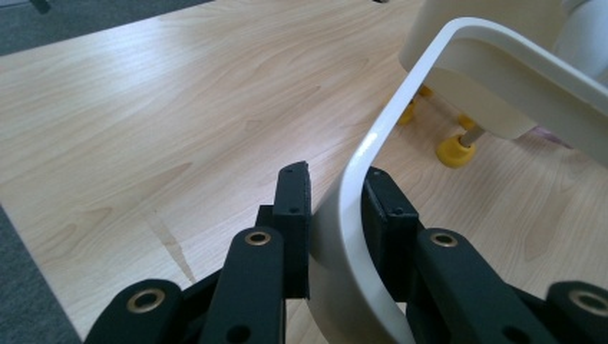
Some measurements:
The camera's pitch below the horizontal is 56°.
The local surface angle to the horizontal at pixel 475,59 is 87°.
